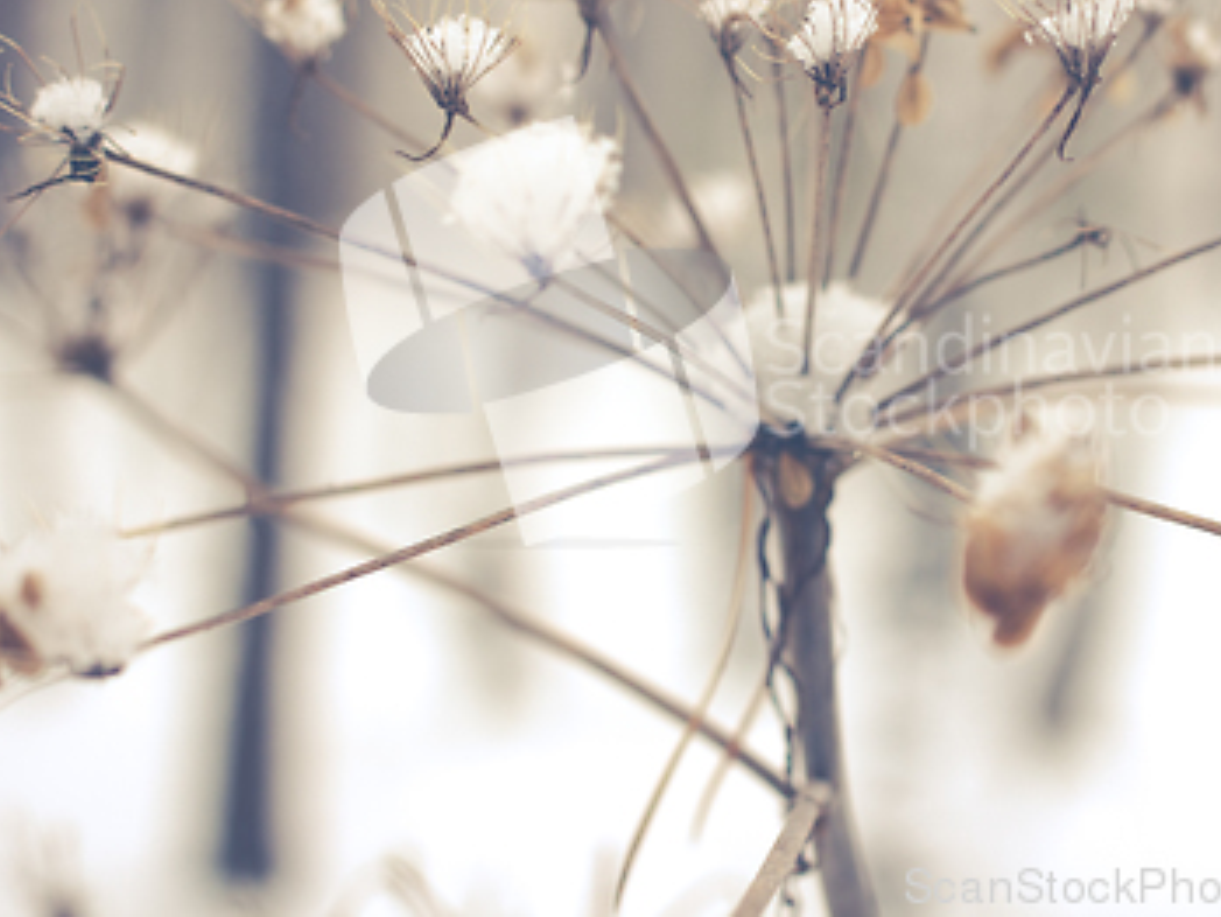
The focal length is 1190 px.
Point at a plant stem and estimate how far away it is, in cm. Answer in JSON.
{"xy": [813, 659], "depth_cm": 12.0}
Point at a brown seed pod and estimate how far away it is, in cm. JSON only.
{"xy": [1030, 544], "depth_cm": 8.6}
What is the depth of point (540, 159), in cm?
9.4
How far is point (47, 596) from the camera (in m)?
0.09
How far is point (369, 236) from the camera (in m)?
0.12
